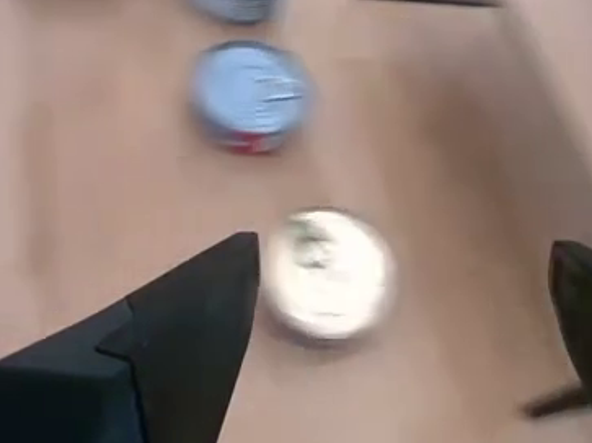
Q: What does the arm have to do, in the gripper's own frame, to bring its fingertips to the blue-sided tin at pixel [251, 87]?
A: In the end effector's own frame, reaching the blue-sided tin at pixel [251, 87] takes a move of 9.2 cm left, 2.7 cm down and 28.8 cm forward.
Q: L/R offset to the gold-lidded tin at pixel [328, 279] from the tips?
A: I need to move sideways to line up with the gold-lidded tin at pixel [328, 279], and the move is 3.1 cm left.
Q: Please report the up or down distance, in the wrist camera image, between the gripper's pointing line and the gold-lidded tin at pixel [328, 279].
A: Aligning the fingers with the gold-lidded tin at pixel [328, 279], as seen in the wrist camera, takes a vertical move of 12.3 cm down.
